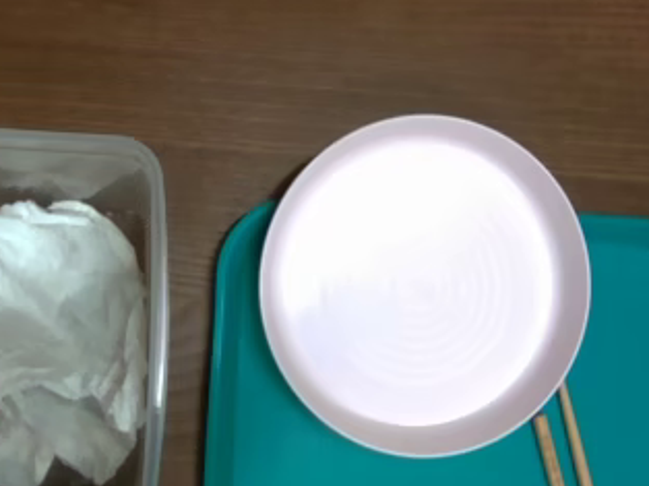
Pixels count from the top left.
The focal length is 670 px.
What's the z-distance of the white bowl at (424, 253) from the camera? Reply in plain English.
The white bowl at (424, 253) lies at roughly 38.9 cm from the camera.
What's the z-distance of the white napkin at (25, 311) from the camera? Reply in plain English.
The white napkin at (25, 311) lies at roughly 34.5 cm from the camera.
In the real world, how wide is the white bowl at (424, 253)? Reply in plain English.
The physical width of the white bowl at (424, 253) comes out to 18.7 cm.
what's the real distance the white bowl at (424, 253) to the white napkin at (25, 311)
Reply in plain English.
Measured in 3D, the distance from the white bowl at (424, 253) to the white napkin at (25, 311) is 22.2 cm.
